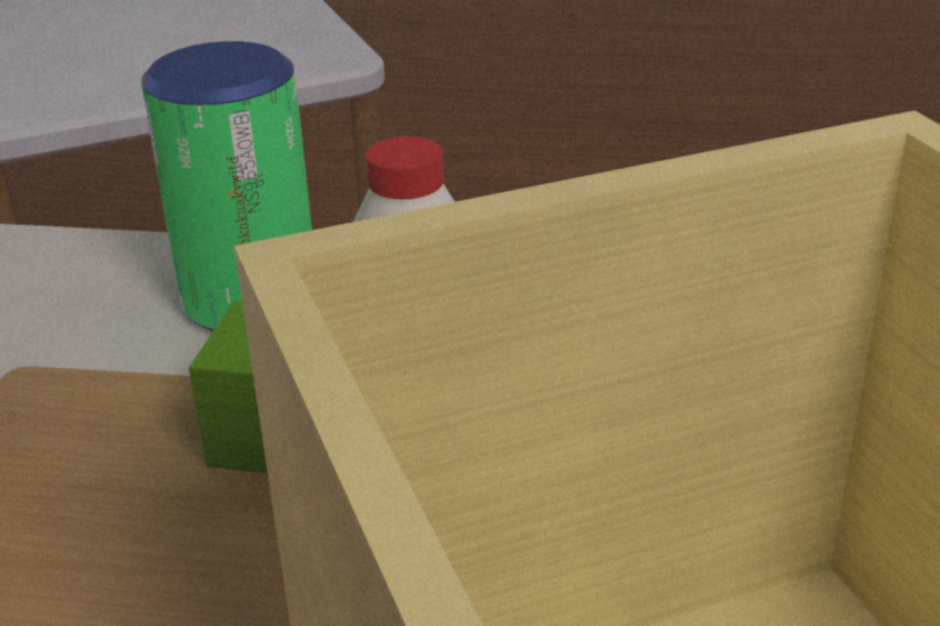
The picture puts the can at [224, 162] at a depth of 0.53 m.
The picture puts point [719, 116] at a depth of 2.28 m.
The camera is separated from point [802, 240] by 0.36 m.
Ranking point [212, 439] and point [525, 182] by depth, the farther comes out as point [525, 182].
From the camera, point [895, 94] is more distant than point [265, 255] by 2.04 m.
